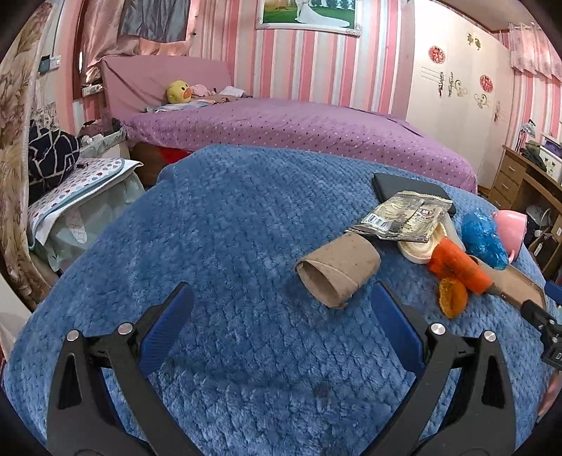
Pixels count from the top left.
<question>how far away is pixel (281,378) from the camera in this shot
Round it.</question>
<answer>About 11 centimetres</answer>
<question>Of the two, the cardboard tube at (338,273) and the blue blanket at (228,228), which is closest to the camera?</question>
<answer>The cardboard tube</answer>
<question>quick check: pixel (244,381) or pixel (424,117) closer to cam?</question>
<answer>Pixel (244,381)</answer>
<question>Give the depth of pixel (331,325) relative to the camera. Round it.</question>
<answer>About 15 centimetres</answer>
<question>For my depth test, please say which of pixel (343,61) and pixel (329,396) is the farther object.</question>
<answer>Pixel (343,61)</answer>
